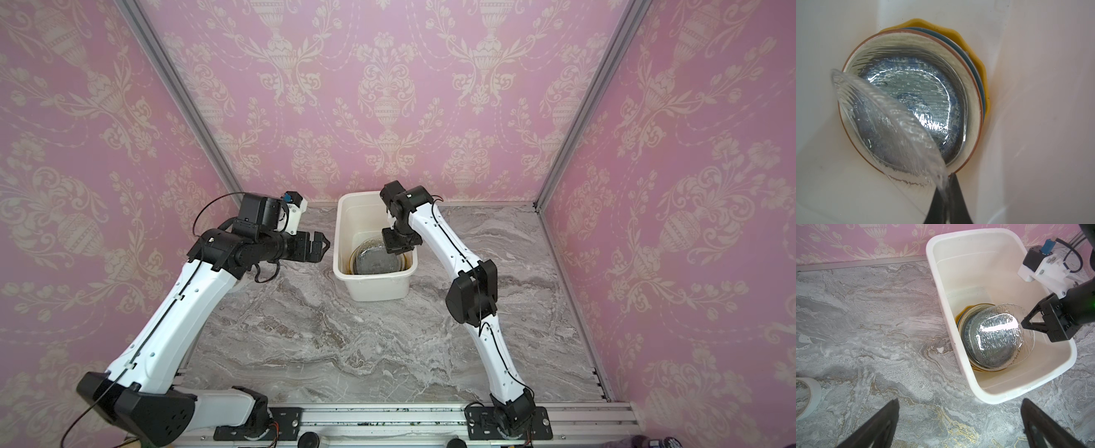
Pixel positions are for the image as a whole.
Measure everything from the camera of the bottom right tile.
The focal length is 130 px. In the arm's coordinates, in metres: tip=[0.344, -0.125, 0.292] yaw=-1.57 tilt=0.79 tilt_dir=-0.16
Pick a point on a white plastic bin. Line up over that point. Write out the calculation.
White plastic bin: at (937, 272)
Spot straight below the gripper: (942, 385)
Error right in the image ≈ -0.025 m
Error up in the image ≈ 0.200 m
Image right, in the arm's axes = (cos(yaw), sin(yaw)) = (cos(-1.57), sin(-1.57)) = (0.001, -1.000)
Image up, in the arm's axes = (-sin(yaw), cos(yaw)) = (1.000, 0.001)
Move = error right × image right + error up × image up = -0.025 × (0.001, -1.000) + 0.200 × (1.000, 0.001) = (0.200, 0.025) m
Target = tip + move = (0.344, -0.125) + (0.200, 0.025) = (0.544, -0.100) m
Length of the move = √(0.200² + 0.025²) = 0.202 m
Lined up before the move (within 0.02 m)? 0.202 ≥ 0.02, so no
